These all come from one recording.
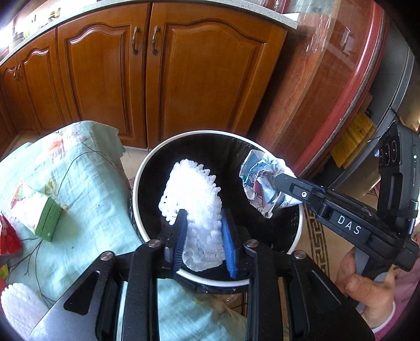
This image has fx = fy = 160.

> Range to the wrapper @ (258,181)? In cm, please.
16.7 cm
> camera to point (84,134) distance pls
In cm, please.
22.4 cm
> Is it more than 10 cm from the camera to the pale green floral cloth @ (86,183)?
yes
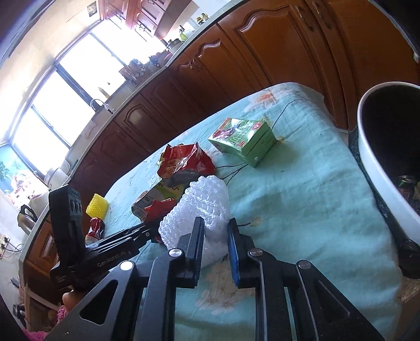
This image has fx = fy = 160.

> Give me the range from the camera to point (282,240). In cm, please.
11.3 cm
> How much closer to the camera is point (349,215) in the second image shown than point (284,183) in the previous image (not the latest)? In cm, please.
6.4 cm
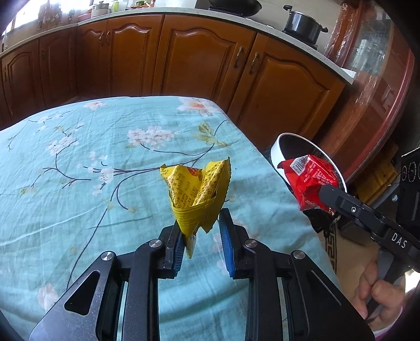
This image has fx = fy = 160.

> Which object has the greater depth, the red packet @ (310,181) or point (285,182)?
point (285,182)
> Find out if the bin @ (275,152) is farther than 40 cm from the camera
no
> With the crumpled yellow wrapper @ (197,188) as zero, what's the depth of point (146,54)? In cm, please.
57.9 cm
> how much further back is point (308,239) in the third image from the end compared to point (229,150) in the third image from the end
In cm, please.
43.7 cm
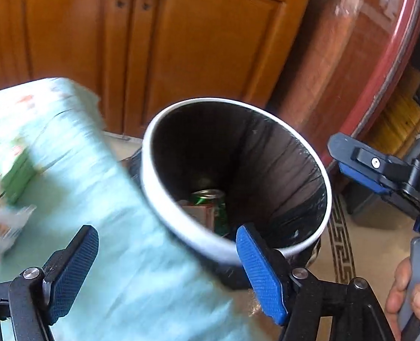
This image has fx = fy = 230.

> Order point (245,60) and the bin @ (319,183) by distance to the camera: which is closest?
the bin @ (319,183)
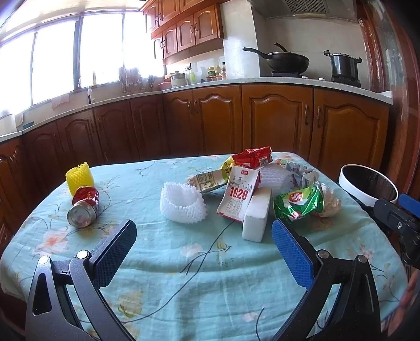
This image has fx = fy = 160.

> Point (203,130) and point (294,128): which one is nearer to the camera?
point (294,128)
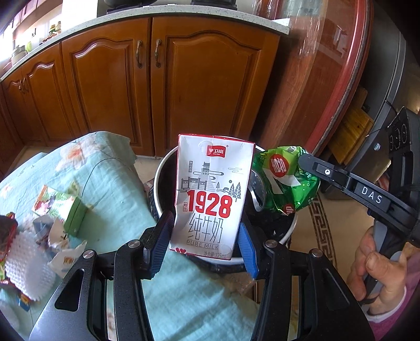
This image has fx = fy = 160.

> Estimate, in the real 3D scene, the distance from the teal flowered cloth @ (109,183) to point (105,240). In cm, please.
8.4 cm
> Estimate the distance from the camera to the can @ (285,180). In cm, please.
15.8 cm
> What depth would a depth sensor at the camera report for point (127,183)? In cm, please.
22.0 cm
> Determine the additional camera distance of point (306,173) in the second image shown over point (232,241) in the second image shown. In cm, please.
4.0 cm
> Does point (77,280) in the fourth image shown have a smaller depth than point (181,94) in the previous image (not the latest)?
yes
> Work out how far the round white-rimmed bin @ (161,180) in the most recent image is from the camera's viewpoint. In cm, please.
20.5 cm
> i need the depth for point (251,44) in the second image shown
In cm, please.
53.8 cm
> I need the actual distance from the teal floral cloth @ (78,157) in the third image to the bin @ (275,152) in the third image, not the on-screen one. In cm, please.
32.6 cm
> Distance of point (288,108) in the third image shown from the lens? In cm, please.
63.3 cm
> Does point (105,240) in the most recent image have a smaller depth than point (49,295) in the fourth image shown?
no
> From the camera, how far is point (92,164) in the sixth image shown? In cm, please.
22.3 cm
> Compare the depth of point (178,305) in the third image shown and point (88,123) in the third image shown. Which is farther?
point (88,123) in the third image shown
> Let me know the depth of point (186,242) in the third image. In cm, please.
9.5 cm
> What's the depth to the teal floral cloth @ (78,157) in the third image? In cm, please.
18.3 cm
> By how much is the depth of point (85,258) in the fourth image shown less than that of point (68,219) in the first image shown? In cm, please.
4.9 cm
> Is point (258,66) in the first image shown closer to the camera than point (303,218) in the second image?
no
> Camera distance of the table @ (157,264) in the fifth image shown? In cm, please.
18.4 cm
